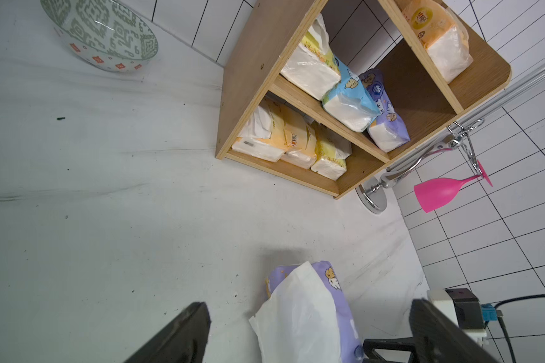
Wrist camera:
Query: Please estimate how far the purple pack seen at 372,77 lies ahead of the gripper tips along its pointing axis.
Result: Something like 0.404 m.
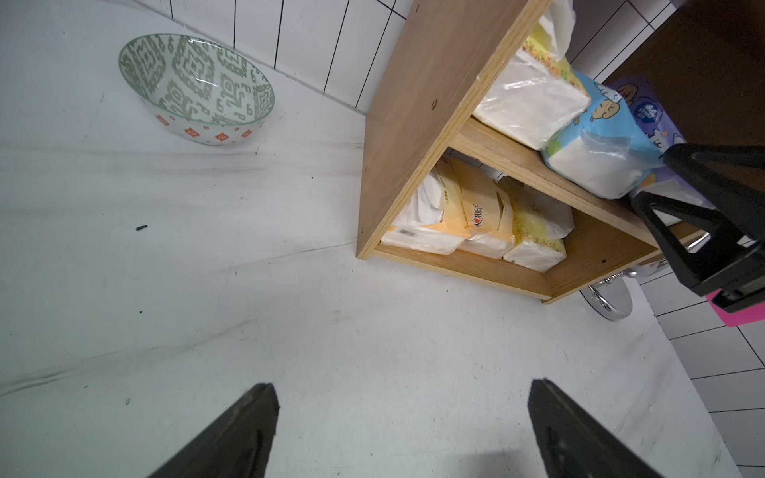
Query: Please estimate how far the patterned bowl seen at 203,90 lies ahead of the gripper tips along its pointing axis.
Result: Something like 0.264 m.
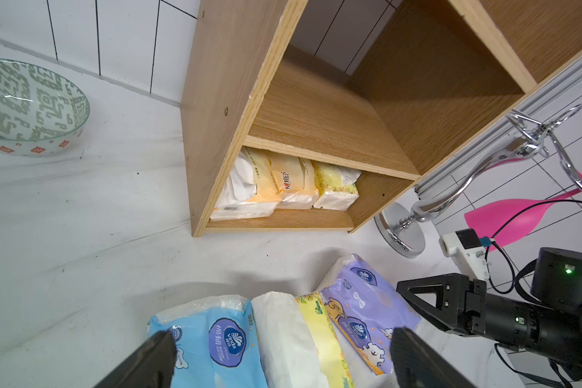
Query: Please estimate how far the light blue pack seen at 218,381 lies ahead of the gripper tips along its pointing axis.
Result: Something like 0.050 m.
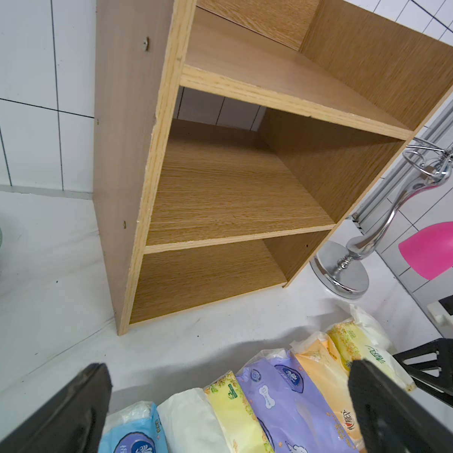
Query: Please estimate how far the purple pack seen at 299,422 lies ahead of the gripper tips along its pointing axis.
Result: Something like 0.103 m.
